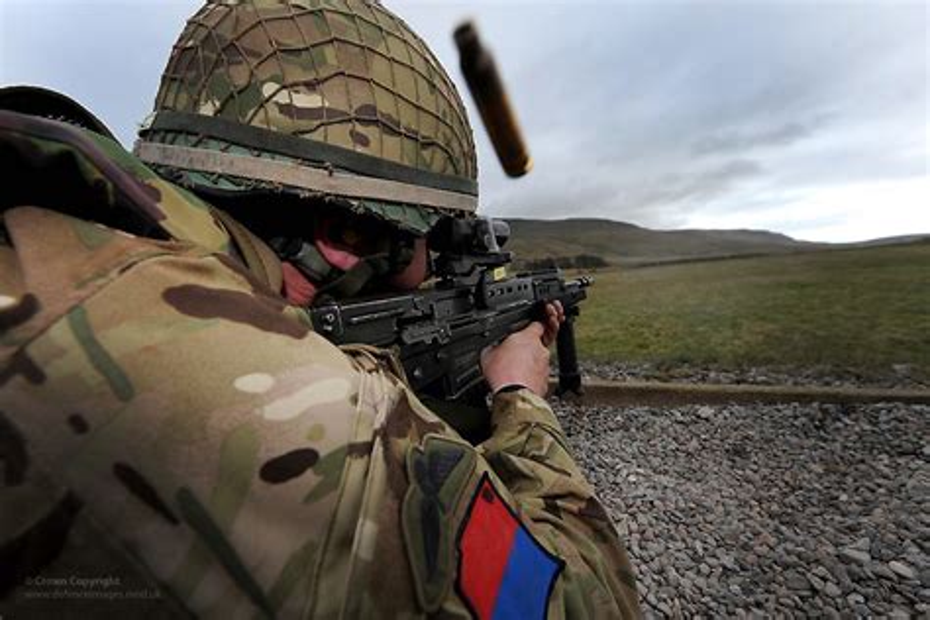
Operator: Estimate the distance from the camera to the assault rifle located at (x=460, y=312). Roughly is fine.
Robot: 656 mm
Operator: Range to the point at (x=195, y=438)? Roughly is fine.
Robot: 248 mm
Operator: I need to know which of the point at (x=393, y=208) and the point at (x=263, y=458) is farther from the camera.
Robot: The point at (x=393, y=208)
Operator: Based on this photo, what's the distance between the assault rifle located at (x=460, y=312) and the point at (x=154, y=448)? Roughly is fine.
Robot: 429 mm
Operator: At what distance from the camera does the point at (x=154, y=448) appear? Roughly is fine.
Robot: 246 mm
